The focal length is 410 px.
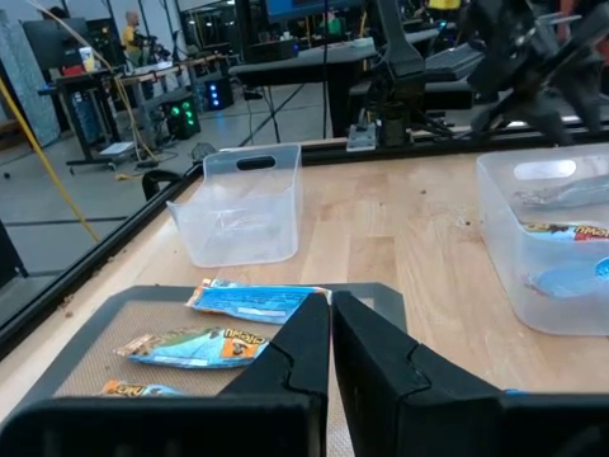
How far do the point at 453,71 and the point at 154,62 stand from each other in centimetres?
420.9

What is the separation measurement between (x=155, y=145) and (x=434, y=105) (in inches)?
158.55

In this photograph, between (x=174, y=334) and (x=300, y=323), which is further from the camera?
(x=174, y=334)

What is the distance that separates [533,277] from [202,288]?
0.953ft

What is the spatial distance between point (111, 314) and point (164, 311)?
59 millimetres

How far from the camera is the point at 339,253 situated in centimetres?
46.0

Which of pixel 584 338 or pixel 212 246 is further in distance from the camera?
pixel 212 246

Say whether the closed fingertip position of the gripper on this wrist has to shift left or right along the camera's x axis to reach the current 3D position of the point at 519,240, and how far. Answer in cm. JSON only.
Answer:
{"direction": "right", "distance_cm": 14.9}

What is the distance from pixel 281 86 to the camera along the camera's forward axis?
3.922ft

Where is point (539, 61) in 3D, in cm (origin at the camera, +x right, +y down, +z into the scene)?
(24.4, -17.4, 43.6)

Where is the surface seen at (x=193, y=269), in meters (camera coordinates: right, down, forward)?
(-0.128, 0.047, 0.466)

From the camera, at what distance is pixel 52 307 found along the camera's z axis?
428mm

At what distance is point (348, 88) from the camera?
111.1cm

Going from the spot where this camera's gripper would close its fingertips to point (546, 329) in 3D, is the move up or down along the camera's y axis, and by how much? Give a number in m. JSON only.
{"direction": "down", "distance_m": 0.056}

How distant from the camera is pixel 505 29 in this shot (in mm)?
448

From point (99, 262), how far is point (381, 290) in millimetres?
349

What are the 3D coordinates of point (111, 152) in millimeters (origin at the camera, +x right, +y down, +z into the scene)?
(-1982, -772, 4114)

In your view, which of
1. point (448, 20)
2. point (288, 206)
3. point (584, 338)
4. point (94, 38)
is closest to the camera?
point (584, 338)

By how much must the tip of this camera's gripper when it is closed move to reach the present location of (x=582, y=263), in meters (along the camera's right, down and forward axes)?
(0.186, 0.004, 0.179)

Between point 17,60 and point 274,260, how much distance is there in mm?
5559

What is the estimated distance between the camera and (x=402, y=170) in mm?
665

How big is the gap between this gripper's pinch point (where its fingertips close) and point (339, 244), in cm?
36.9

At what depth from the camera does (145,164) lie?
4.021 metres

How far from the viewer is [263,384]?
0.198 ft

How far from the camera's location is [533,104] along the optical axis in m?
0.476

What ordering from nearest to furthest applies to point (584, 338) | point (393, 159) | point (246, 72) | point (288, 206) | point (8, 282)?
1. point (584, 338)
2. point (288, 206)
3. point (393, 159)
4. point (246, 72)
5. point (8, 282)
